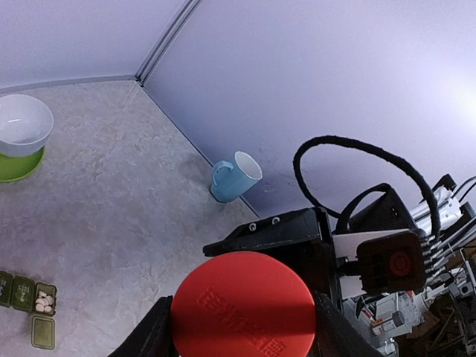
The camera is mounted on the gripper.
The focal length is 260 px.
<question>In the real world, how wide is the light blue cup? Report lengths in cm. Roughly is fine. Just the number.</question>
<answer>13</answer>
<question>Any idea how far the light blue cup @ (233, 178) is from the white bowl @ (25, 117)? Report lengths in cm. Roughly is fine. Just the number.</question>
<answer>43</answer>
